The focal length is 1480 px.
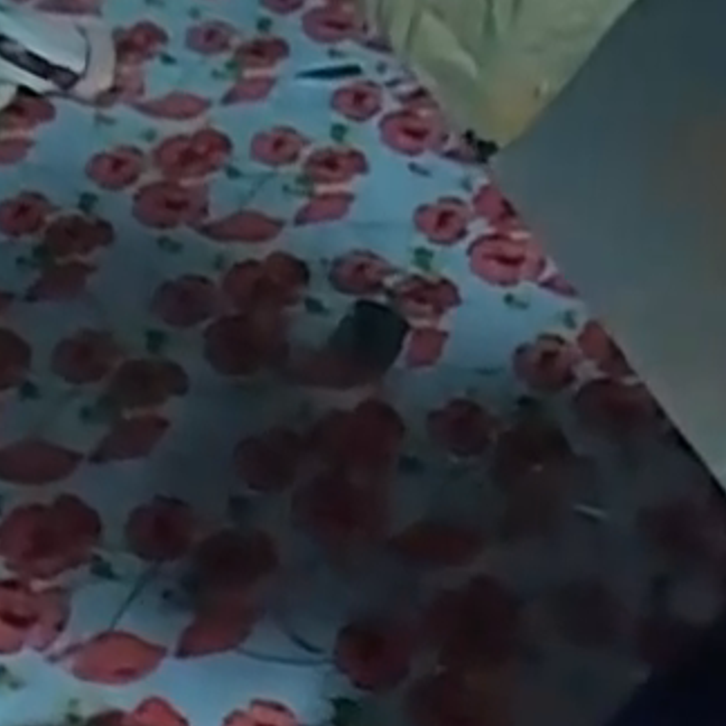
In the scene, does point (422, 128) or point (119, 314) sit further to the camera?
point (422, 128)

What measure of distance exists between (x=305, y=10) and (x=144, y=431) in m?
0.411

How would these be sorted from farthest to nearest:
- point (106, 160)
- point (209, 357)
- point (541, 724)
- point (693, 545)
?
point (106, 160) > point (209, 357) > point (693, 545) > point (541, 724)

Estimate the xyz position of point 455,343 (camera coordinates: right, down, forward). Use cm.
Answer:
(5.5, -1.1, 87.6)

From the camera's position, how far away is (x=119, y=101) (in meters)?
1.000

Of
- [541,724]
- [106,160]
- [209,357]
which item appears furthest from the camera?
[106,160]

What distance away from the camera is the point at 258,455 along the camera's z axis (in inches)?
32.04

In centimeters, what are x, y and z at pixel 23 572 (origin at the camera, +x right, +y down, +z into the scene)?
(-17.4, 10.7, 75.3)

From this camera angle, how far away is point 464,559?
759mm

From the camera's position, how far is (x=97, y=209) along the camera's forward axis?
93.3cm

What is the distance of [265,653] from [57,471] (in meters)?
0.163

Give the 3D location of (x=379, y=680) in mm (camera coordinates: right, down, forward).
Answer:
(8, 153, 713)

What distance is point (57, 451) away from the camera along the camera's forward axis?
2.651ft

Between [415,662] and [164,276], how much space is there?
302 millimetres

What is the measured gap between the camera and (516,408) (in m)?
0.841

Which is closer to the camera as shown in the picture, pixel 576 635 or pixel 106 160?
pixel 576 635

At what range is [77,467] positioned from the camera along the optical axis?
2.633ft

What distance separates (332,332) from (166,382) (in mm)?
100

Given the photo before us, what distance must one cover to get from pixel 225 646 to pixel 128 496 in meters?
0.108

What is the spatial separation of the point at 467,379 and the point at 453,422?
35 mm

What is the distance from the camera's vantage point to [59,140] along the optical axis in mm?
987

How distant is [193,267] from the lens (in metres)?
0.904

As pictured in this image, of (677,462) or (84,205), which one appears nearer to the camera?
(677,462)
